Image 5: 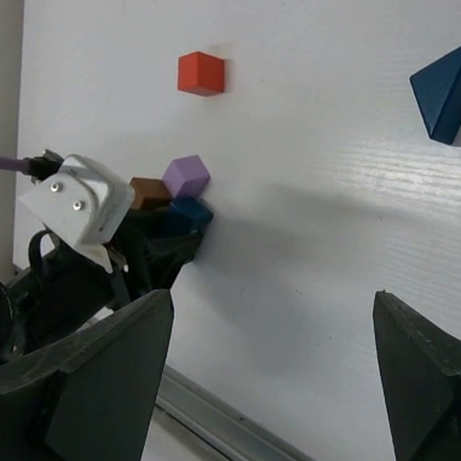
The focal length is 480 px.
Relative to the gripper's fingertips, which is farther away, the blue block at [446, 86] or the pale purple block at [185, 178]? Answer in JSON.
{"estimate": "pale purple block"}
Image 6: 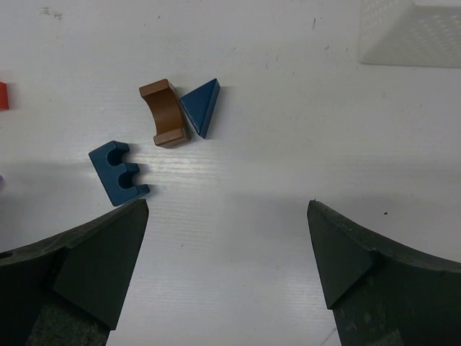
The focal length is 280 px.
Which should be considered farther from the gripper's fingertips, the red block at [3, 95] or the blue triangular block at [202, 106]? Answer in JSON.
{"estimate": "red block"}
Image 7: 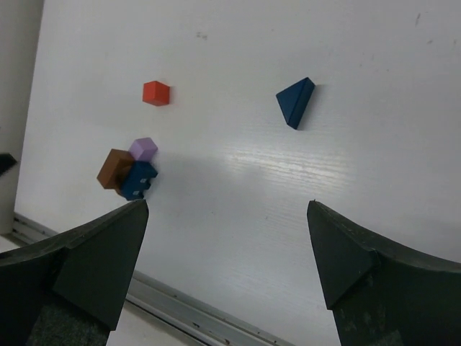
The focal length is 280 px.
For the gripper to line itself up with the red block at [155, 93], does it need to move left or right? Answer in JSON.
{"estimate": "left"}
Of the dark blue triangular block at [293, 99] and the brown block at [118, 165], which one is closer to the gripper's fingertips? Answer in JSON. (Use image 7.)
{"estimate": "dark blue triangular block"}
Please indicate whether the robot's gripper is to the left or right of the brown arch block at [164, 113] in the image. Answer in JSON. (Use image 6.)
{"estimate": "right"}
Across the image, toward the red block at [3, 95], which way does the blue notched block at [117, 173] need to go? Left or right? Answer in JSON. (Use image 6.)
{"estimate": "left"}
